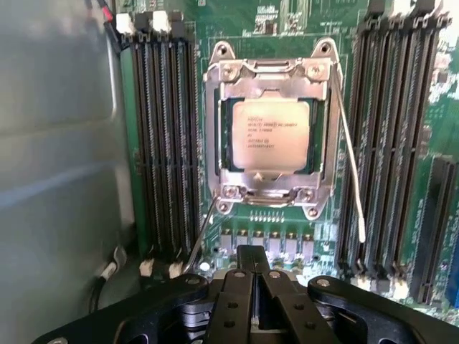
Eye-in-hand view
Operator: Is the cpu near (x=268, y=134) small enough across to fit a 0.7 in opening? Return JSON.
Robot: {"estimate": false}
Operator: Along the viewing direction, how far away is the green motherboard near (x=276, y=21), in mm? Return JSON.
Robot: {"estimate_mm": 151}
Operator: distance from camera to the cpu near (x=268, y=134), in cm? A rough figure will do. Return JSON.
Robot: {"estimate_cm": 16}
